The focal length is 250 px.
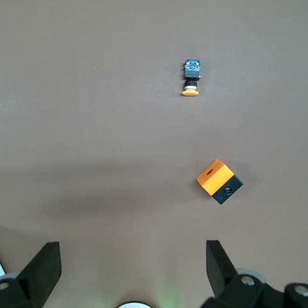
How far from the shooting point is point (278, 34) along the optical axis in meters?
0.581

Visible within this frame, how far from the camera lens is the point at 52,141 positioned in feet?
2.039

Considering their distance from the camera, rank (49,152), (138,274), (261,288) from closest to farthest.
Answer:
(261,288), (49,152), (138,274)

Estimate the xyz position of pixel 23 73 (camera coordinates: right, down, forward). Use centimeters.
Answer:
(-31.8, -19.6, 59.6)

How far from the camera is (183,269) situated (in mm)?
679

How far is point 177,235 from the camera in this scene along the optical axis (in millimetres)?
662

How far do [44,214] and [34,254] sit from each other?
0.404 ft

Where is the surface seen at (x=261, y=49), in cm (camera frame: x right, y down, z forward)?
(25.3, -24.6, 58.6)

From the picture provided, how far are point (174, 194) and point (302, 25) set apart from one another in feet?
1.647

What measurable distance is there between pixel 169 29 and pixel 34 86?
0.354 metres

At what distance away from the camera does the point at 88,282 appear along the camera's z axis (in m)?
0.685

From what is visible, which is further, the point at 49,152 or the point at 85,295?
the point at 85,295

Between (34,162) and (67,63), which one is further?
(34,162)

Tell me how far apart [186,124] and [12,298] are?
55.3 centimetres

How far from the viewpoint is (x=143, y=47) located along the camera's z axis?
58.5cm

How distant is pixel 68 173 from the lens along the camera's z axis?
63.4 cm

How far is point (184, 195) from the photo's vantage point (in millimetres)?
644
